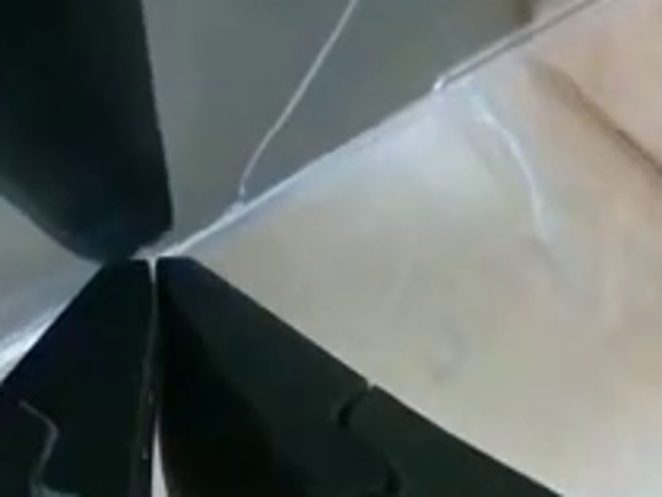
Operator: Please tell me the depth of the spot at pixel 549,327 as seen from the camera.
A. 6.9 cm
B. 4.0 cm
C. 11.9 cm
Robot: C. 11.9 cm
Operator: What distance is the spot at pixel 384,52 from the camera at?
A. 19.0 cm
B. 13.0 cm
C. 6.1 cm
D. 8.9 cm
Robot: B. 13.0 cm
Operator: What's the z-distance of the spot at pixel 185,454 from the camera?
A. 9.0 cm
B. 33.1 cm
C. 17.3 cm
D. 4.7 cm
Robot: A. 9.0 cm
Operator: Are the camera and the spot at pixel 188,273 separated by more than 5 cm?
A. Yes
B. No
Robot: A. Yes
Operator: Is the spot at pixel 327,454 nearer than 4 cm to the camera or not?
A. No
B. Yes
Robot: A. No
